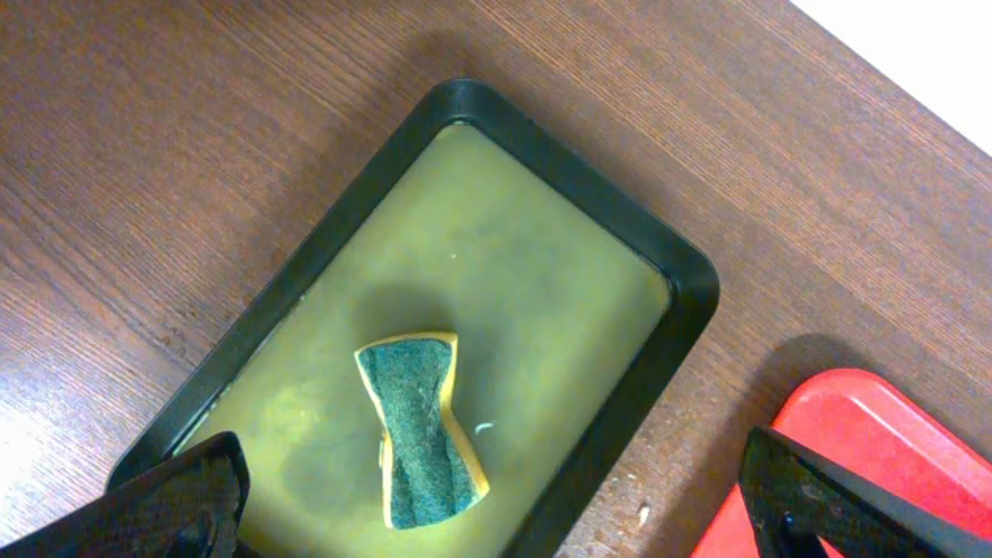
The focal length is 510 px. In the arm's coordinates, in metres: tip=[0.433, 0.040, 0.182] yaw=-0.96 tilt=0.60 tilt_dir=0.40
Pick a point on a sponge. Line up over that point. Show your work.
Sponge: pixel (420, 427)
Spot straight below the gripper: (450, 388)
Gap right in the image ~ -0.015 m
Gap up in the image ~ -0.018 m
Image right, in the arm's axes = (cos(yaw), sin(yaw)) = (cos(-0.96), sin(-0.96)) = (0.574, -0.819)
Image up, in the arm's axes = (-sin(yaw), cos(yaw)) = (0.819, 0.574)
Move = gap right * image right + gap up * image up = -0.015 * (0.574, -0.819) + (-0.018) * (0.819, 0.574) = (-0.023, 0.002) m
Target = tip + move = (0.433, 0.040) + (-0.023, 0.002) = (0.410, 0.042) m
Distance to move = sqrt((-0.023)**2 + 0.002**2) = 0.023 m
Lined up already (within 0.02 m)? 0.023 >= 0.02, so no
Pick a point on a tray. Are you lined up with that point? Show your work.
Tray: pixel (543, 250)
Spot straight below the gripper: (450, 388)
Gap right in the image ~ 0.054 m
Gap up in the image ~ 0.079 m
Image right, in the arm's axes = (cos(yaw), sin(yaw)) = (cos(-0.96), sin(-0.96)) = (0.574, -0.819)
Image up, in the arm's axes = (-sin(yaw), cos(yaw)) = (0.819, 0.574)
Move = gap right * image right + gap up * image up = 0.054 * (0.574, -0.819) + 0.079 * (0.819, 0.574) = (0.096, 0.001) m
Target = tip + move = (0.433, 0.040) + (0.096, 0.001) = (0.529, 0.041) m
Distance to move = sqrt(0.096**2 + 0.001**2) = 0.096 m
Lined up (within 0.02 m)? 0.096 >= 0.02, so no
